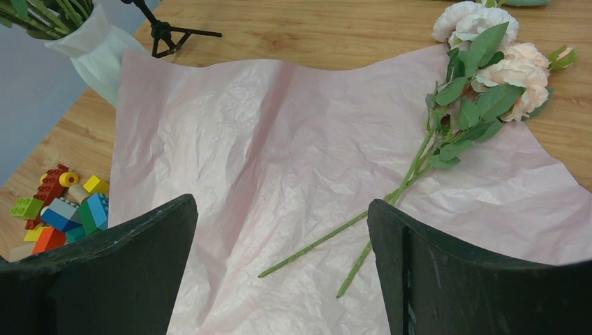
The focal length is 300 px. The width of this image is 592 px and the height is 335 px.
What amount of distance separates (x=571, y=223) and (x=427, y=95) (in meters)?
0.220

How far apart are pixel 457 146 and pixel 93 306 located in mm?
361

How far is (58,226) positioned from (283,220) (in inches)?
14.22

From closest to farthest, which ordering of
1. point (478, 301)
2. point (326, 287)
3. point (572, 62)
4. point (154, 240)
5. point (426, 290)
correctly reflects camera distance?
point (478, 301) → point (426, 290) → point (154, 240) → point (326, 287) → point (572, 62)

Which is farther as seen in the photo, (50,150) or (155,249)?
(50,150)

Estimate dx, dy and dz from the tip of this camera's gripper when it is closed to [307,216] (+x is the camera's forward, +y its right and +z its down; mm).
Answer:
(232, 24, 46)

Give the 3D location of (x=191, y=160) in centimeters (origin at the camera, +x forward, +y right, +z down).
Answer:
(37.5, -12.7, -0.6)

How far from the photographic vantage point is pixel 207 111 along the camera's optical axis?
0.378 metres

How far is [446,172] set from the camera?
0.358 meters

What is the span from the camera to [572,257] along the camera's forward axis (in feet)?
0.883

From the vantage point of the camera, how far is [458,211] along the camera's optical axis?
0.334m

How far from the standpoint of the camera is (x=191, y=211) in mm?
142

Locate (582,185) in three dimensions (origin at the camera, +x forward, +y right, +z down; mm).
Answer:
(317, 309, 21)

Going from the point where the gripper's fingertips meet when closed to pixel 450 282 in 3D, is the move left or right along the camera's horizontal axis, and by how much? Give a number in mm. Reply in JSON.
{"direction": "right", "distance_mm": 43}

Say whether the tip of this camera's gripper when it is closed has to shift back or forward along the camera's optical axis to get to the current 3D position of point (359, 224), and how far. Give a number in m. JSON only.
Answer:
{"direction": "forward", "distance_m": 0.209}

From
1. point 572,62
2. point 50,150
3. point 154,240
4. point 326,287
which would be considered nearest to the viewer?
point 154,240

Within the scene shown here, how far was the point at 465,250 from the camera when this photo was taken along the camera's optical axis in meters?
0.079

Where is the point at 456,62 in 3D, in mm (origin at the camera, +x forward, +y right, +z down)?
(367, 203, -128)

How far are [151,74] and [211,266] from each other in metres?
0.248

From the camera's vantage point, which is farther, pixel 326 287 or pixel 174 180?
pixel 174 180

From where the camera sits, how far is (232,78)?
15.00 inches

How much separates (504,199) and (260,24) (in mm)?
535

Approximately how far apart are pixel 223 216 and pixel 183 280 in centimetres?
9.0

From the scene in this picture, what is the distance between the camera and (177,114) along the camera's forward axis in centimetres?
38.0

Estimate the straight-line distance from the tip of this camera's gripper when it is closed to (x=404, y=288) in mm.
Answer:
70

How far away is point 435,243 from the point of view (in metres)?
0.085

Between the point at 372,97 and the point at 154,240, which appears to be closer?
the point at 154,240
